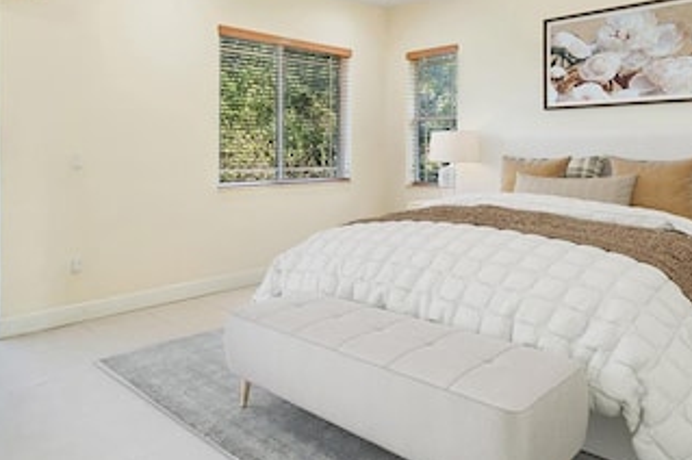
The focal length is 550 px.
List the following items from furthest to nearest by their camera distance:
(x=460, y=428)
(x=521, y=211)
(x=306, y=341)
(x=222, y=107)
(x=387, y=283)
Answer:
(x=222, y=107) → (x=521, y=211) → (x=387, y=283) → (x=306, y=341) → (x=460, y=428)

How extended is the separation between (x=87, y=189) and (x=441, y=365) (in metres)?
2.83

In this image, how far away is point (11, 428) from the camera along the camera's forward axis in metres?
2.35

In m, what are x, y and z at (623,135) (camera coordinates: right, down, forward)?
(2.08, -0.75, 4.40)

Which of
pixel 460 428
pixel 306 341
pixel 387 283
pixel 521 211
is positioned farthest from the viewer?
pixel 521 211

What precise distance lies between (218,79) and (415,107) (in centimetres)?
226

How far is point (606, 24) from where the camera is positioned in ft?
14.2

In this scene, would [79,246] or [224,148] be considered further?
[224,148]

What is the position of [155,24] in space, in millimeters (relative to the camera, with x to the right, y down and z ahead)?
(-1443, -1546, 3871)

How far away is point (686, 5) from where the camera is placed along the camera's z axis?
4.00 meters

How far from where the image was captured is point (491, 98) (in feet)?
16.6

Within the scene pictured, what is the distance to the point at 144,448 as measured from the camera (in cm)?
227

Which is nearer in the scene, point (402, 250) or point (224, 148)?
point (402, 250)

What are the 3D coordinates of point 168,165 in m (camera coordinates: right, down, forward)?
(-1.38, -0.50, 4.11)

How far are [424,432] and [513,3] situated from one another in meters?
4.13

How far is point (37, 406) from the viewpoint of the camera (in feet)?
8.34

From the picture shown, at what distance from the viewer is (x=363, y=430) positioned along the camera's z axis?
2007 millimetres

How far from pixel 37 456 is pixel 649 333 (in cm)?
228

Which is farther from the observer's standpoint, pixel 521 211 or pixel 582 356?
pixel 521 211

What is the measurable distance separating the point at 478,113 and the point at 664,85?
1462mm

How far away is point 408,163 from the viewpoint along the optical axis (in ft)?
19.1

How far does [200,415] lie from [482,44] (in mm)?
4028

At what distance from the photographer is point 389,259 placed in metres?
2.65
